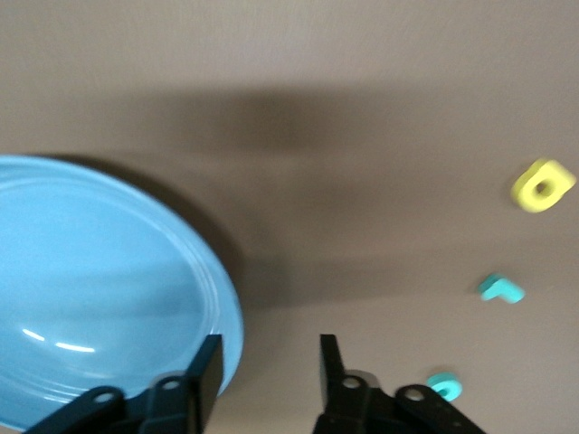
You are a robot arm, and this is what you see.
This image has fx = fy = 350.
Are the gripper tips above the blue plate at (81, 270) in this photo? No.
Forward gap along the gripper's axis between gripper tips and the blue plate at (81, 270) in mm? 44 mm from the fingertips.
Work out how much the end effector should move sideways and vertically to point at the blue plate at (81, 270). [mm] Move 114 mm left and 29 mm up to align with the blue plate at (81, 270).
